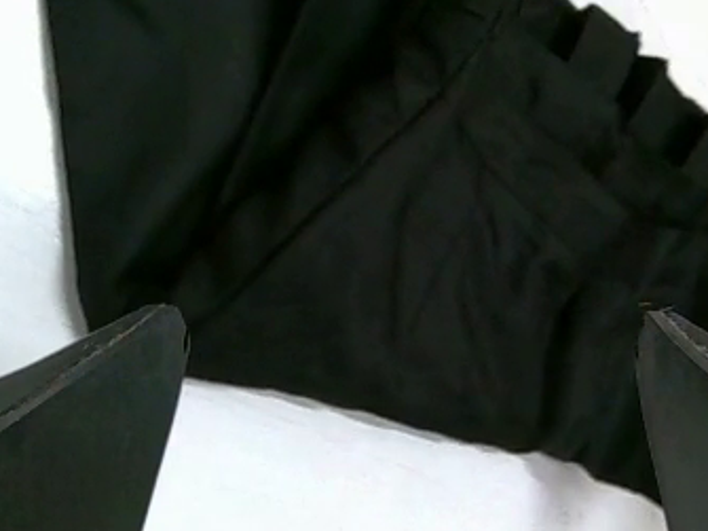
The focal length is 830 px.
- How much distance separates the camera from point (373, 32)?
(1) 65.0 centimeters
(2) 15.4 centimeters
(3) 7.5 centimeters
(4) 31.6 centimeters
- 4
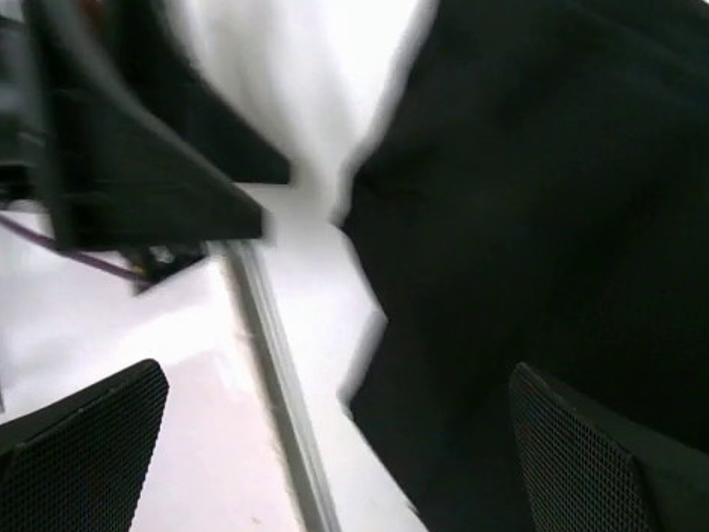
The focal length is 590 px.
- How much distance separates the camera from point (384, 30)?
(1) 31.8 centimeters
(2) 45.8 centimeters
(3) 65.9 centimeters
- 1
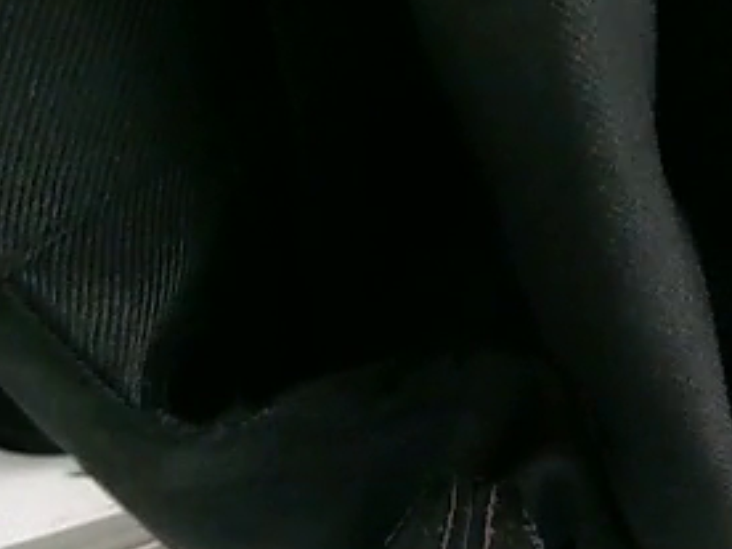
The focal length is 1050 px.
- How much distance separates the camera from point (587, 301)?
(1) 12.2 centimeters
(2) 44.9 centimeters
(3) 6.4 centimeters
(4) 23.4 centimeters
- 1
